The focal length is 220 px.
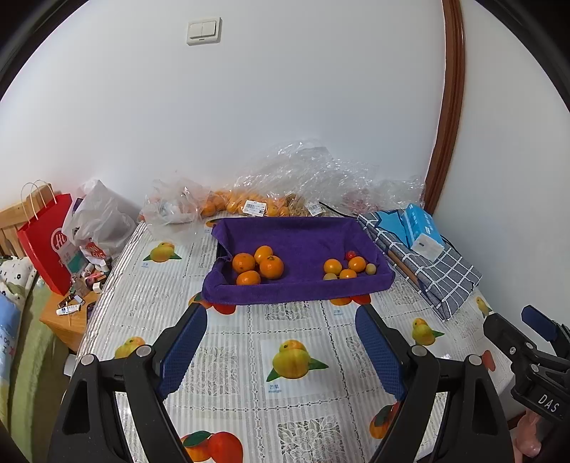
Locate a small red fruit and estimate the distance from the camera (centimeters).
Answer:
(351, 254), 44.6 centimeters

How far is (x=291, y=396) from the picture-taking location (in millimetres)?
236

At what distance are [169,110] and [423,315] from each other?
2.582 ft

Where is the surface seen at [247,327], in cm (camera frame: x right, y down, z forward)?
(-5.2, 12.3, 31.8)

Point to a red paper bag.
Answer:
[44, 238]

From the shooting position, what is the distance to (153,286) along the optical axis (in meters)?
0.356

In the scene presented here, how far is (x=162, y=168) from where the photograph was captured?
1.826ft

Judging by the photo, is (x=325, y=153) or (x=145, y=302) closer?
(x=145, y=302)

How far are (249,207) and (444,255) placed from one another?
0.544 metres

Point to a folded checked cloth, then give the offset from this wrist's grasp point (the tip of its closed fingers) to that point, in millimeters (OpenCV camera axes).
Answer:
(427, 270), offset (319, 16, 269)

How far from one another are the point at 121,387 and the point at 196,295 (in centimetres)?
31.2

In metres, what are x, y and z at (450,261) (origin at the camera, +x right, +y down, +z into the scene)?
(0.447, 0.038, 0.453)

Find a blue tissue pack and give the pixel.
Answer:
[421,232]

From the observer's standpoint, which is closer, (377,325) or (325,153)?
(377,325)

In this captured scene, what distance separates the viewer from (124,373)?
2.16 inches

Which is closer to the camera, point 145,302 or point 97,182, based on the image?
point 145,302

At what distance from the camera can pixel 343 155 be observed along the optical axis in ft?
1.995

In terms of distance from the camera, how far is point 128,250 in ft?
1.387

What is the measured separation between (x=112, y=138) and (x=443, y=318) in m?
0.978

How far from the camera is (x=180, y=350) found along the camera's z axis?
0.079m

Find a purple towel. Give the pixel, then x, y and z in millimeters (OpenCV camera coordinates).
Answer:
(303, 292), at (37, 74, 358)

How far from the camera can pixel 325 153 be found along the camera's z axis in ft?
1.948
